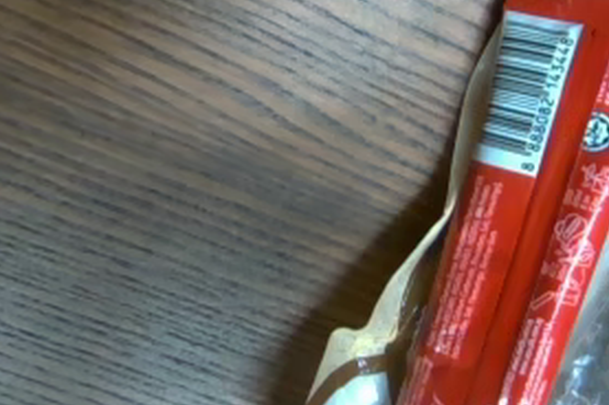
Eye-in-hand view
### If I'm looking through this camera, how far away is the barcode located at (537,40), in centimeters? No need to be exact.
Depth: 15 cm.

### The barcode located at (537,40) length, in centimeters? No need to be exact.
Roughly 3 cm.

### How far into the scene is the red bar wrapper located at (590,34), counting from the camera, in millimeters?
It's about 144 mm away.

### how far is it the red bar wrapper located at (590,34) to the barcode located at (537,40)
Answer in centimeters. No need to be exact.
1 cm or so.

